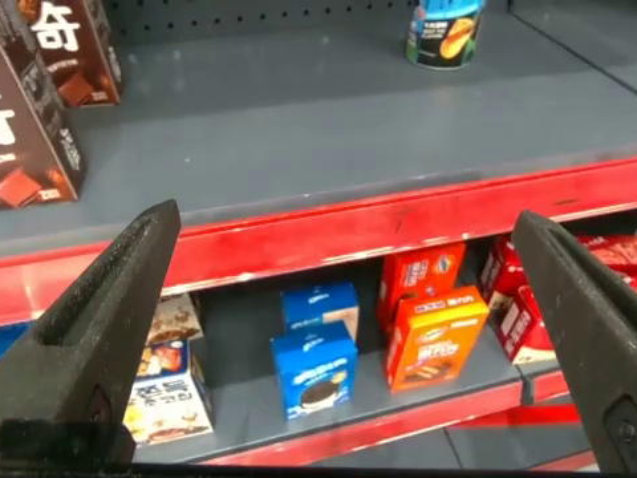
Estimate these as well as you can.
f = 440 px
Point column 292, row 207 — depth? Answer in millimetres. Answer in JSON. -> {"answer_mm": 274}
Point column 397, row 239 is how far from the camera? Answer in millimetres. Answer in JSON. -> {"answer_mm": 299}
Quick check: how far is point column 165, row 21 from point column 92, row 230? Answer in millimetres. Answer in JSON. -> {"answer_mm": 309}
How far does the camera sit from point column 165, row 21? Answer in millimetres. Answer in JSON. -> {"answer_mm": 453}
